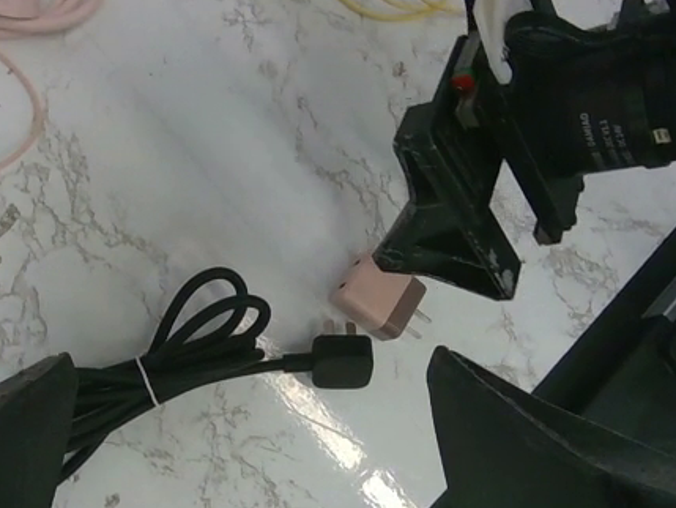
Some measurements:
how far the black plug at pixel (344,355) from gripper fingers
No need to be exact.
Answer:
21 cm
